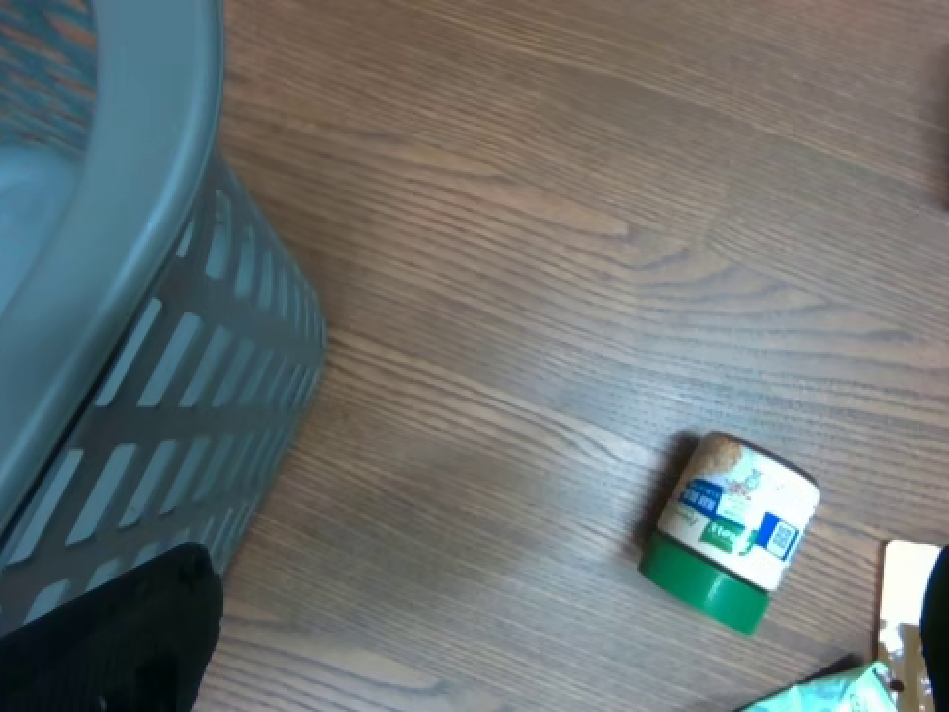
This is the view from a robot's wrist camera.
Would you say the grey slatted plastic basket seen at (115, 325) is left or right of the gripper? Left
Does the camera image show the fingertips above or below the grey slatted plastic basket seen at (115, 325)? Below
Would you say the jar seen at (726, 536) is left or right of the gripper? Right
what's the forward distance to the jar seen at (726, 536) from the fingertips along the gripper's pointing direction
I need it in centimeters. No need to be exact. 17 centimeters
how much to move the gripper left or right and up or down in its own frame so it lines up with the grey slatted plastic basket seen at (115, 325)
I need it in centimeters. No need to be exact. 7 centimeters left and 3 centimeters up
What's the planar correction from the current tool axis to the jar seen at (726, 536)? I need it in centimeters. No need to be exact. 9 centimeters right and 14 centimeters down
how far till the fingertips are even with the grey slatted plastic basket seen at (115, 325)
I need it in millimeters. 20 millimeters
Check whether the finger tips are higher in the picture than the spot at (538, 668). Yes
